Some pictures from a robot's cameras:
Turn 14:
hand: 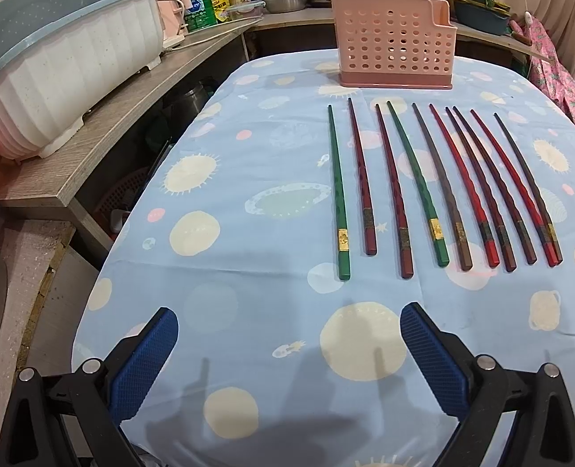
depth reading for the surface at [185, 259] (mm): 212
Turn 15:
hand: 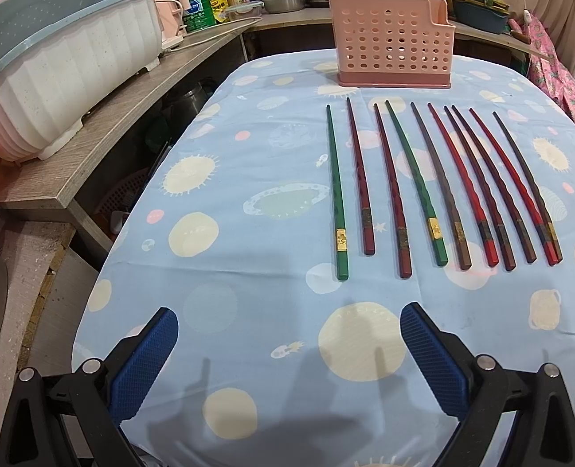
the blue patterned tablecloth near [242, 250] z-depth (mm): 209
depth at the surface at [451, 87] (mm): 327
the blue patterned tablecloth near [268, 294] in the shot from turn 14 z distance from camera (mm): 183
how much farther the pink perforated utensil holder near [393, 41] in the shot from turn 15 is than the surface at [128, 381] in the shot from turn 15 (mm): 221
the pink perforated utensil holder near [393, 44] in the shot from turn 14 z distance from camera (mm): 290
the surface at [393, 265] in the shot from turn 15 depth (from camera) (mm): 179
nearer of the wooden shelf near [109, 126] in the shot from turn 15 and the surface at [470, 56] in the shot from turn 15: wooden shelf near [109, 126] in the shot from turn 15
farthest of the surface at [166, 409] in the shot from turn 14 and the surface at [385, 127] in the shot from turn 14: surface at [385, 127] in the shot from turn 14
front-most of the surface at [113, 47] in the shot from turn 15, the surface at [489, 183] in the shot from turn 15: surface at [489, 183] in the shot from turn 15
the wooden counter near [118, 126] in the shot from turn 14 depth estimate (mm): 272
